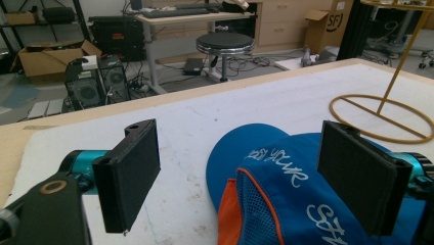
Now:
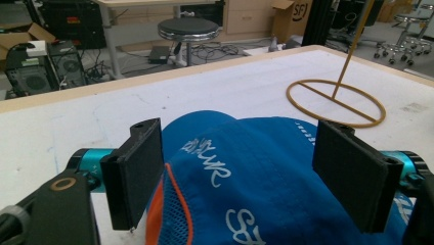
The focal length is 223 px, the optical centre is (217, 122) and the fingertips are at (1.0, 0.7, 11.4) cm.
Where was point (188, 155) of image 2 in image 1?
[262, 162]
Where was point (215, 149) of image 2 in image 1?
[290, 157]
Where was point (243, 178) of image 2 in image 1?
[318, 181]
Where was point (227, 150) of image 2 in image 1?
[301, 159]
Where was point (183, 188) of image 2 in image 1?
[265, 188]
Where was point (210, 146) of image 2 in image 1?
[285, 155]
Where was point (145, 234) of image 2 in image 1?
[218, 228]
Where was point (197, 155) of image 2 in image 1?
[274, 162]
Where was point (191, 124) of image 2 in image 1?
[247, 135]
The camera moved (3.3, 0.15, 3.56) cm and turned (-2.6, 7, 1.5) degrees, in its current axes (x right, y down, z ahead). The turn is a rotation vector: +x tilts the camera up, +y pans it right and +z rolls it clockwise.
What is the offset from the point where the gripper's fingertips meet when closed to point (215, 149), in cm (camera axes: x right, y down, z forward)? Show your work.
In image 1: (290, 157)
Lens distortion: small
Without the rotation = (290, 157) rotated by (2.6, -7, -1.5) degrees = (261, 144)
Shift in x = 261 - 215 = 46 px
Pixels from centre = 261 - 217 = 44 px
Depth = (focal length × move right - pixels from centre × move ahead) / shift = (223 × 3.3 - 44 × 3.56) / 46 = (735.9 - 156.64) / 46 = 579.26 / 46 = 12.6 cm
Right of the camera = (x - centre x) × depth / focal length = (215 - 217) × 12.6 / 223 = -0.1 cm
Down from the camera = (y - centre y) × depth / focal length = (149 - 122) × 12.6 / 223 = 1.5 cm
Offset = (right, down, depth) - fingertips = (-0.1, 1.5, 12.6) - (1.0, 0.7, 11.4) = (-1.1, 0.8, 1.2) cm
Between the fingers? maybe
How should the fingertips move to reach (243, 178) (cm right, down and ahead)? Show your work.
In image 1: (318, 181)
Lens distortion: small
Without the rotation = (318, 181) rotated by (2.6, -7, -1.5) degrees = (287, 166)
Shift in x = 287 - 243 = 44 px
Pixels from centre = 287 - 217 = 70 px
Depth = (focal length × move right - pixels from centre × move ahead) / shift = (223 × 3.3 - 70 × 3.56) / 44 = (735.9 - 249.2) / 44 = 486.7 / 44 = 11.1 cm
Right of the camera = (x - centre x) × depth / focal length = (243 - 217) × 11.1 / 223 = 1.3 cm
Down from the camera = (y - centre y) × depth / focal length = (178 - 122) × 11.1 / 223 = 2.8 cm
Offset = (right, down, depth) - fingertips = (1.3, 2.8, 11.1) - (1.0, 0.7, 11.4) = (0.3, 2.1, -0.3) cm
Between the fingers? no
